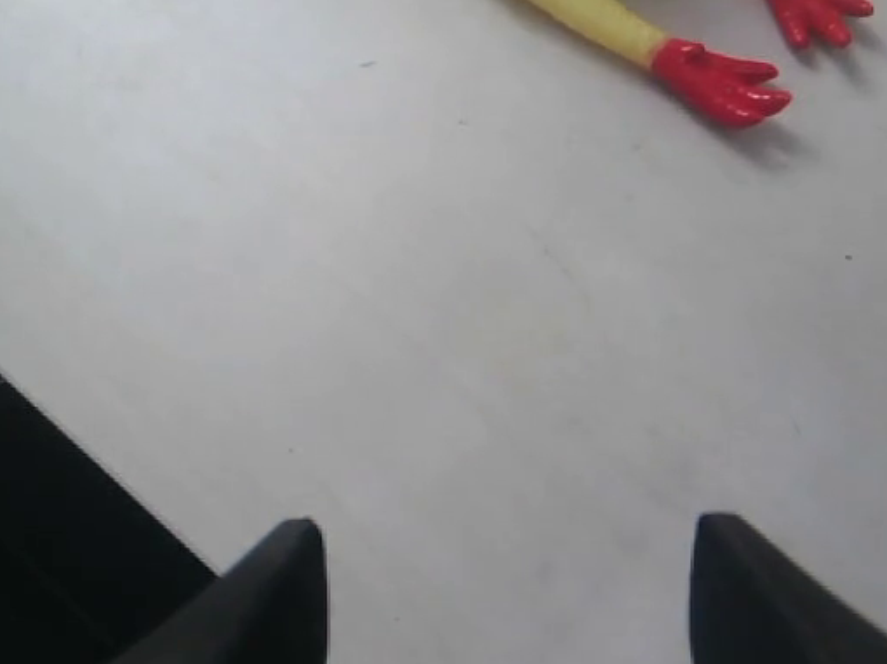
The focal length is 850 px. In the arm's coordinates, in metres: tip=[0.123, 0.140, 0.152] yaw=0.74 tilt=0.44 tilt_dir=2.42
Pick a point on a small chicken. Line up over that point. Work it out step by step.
Small chicken: at (811, 2)
Where the gripper would land: (523, 485)
Gap right in the picture: about 0.096 m
Gap up in the picture: about 0.166 m
Picture right, in the arm's axes = (cos(yaw), sin(yaw)) = (cos(0.74), sin(0.74)) = (0.738, 0.674)
Picture up, in the arm's axes = (-sin(yaw), cos(yaw)) = (-0.674, 0.738)
Move = gap right * picture right + gap up * picture up = 0.096 * (0.738, 0.674) + 0.166 * (-0.674, 0.738) = (-0.041, 0.187) m
Target = tip + move = (0.123, 0.140) + (-0.041, 0.187) = (0.082, 0.327) m
Length of the move = sqrt((-0.041)^2 + 0.187^2) = 0.191 m
Lined up already (within 0.02 m)? 0.191 >= 0.02, so no
